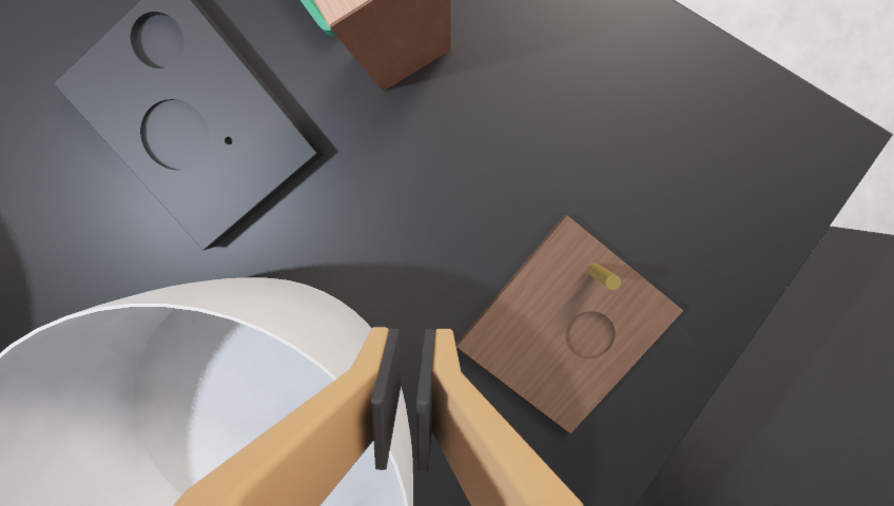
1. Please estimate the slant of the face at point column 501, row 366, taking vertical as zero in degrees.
90
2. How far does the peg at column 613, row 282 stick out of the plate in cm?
4
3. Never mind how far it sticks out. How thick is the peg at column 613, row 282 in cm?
1
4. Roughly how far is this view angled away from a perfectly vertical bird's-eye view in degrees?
10
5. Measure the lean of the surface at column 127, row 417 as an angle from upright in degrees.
13
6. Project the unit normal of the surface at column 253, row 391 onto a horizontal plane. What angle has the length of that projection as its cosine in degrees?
90
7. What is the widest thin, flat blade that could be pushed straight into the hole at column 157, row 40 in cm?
3
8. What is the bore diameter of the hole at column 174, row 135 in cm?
5
